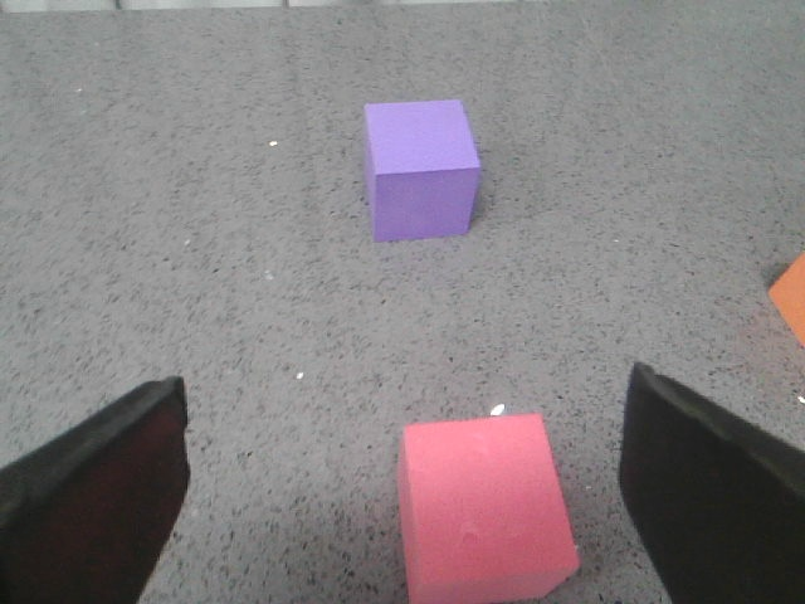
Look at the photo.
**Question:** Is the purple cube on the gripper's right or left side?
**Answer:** right

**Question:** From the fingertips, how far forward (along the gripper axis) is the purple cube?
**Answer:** 0.25 metres

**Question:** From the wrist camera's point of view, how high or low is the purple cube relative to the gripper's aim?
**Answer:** 0.01 metres up

